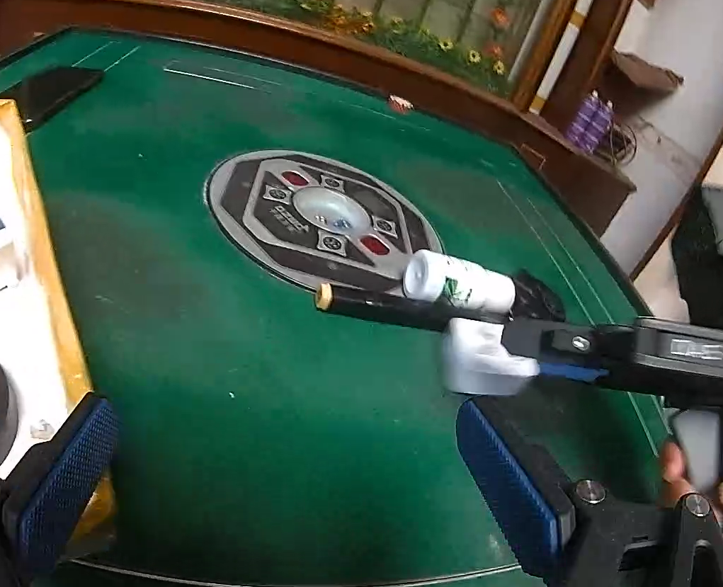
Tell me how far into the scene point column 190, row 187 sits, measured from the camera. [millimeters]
About 285 mm.
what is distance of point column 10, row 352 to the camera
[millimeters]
It's roughly 141 mm from the lens.
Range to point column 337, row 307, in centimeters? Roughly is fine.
Around 25 cm.
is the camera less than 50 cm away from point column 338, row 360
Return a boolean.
true
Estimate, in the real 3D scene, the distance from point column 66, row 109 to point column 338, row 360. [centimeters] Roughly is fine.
33 cm or so.
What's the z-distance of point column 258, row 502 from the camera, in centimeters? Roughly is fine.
About 15 cm.
